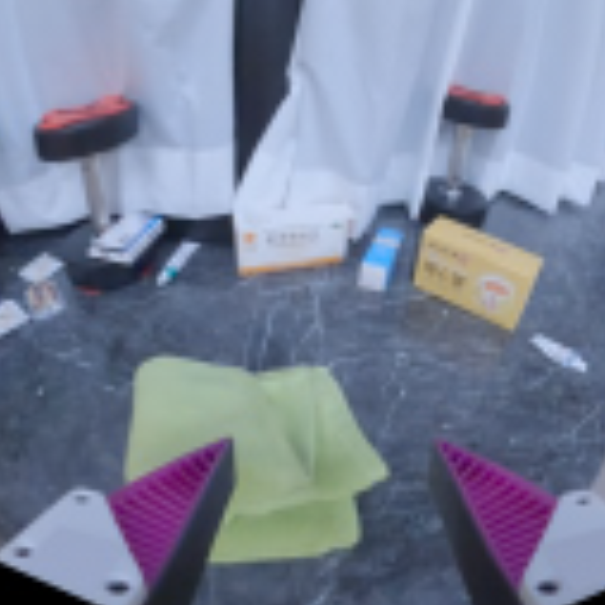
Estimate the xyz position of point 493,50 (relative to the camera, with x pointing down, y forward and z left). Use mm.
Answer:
(-481, 625, -355)

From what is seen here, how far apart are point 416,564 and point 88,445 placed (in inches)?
13.77

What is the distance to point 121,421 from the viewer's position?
419 mm

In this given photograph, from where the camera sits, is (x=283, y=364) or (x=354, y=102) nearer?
(x=283, y=364)

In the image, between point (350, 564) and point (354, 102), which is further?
point (354, 102)

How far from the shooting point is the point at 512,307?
0.52m

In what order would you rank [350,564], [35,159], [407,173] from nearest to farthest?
[350,564], [35,159], [407,173]

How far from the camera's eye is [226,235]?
67.5 cm

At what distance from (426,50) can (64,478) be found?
0.73 meters

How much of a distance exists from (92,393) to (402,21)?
619 millimetres

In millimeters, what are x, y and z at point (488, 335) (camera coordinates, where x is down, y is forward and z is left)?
(48, 537, -256)

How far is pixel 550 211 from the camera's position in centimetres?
84.9

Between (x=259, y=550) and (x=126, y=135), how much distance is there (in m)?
0.51

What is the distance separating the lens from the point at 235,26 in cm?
47.2

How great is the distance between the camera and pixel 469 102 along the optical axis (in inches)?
24.02

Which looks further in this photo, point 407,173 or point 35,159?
point 407,173

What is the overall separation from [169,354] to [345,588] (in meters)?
0.34

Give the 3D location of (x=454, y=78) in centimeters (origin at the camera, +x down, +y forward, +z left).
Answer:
(-42.9, 67.7, -28.6)

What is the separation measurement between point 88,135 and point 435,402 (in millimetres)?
536

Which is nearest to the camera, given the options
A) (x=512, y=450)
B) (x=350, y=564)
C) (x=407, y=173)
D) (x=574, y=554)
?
(x=574, y=554)

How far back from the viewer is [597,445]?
384 mm

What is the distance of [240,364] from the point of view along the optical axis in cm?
49.3

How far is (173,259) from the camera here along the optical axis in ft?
2.12
